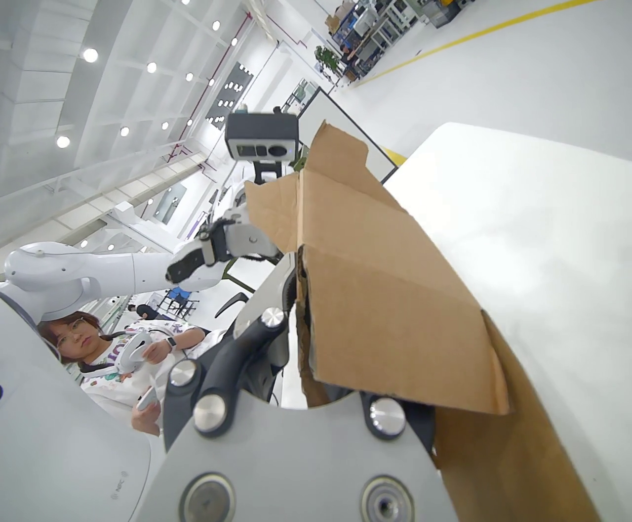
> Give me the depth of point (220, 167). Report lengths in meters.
About 5.785 meters.
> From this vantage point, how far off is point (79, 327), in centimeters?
The depth is 77.2 centimeters.
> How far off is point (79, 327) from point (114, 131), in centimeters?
Approximately 540.9 centimeters.
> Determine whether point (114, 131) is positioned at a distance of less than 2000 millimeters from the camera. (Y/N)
N
